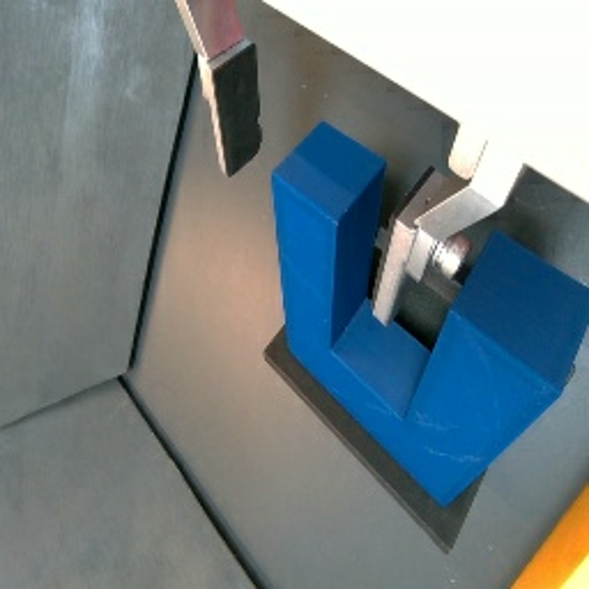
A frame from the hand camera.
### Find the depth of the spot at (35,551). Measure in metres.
0.305 metres.

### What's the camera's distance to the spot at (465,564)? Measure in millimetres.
It's roughly 194 millimetres from the lens.

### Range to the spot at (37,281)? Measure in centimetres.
It's roughly 30.7 centimetres from the lens.

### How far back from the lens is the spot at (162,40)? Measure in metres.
0.257 metres, roughly.

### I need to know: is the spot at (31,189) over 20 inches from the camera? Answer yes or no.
no

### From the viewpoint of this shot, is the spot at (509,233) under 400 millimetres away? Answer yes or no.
yes

